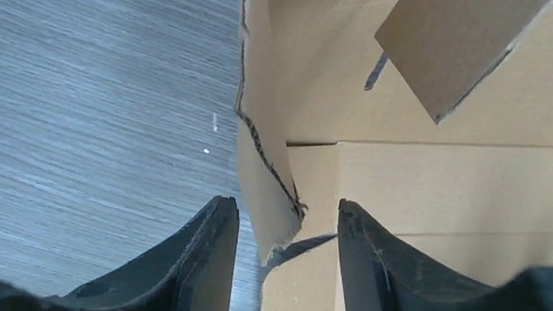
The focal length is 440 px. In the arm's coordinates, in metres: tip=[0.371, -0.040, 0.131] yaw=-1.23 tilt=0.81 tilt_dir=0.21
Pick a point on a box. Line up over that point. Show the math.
Box: pixel (492, 145)
Where the gripper would land: (261, 174)
Gap right in the image: about 0.148 m
Gap up in the image: about 0.017 m
Image right, in the arm's axes = (cos(yaw), sin(yaw)) = (cos(-1.23), sin(-1.23)) = (0.334, -0.942)
Image up, in the arm's axes = (-sin(yaw), cos(yaw)) = (0.942, 0.334)
Move = gap right * image right + gap up * image up = 0.148 * (0.334, -0.942) + 0.017 * (0.942, 0.334) = (0.065, -0.134) m
Target = tip + move = (0.371, -0.040) + (0.065, -0.134) = (0.436, -0.174) m
Length of the move = sqrt(0.065^2 + (-0.134)^2) = 0.149 m
Lined up before moving (within 0.02 m)? 0.149 >= 0.02, so no
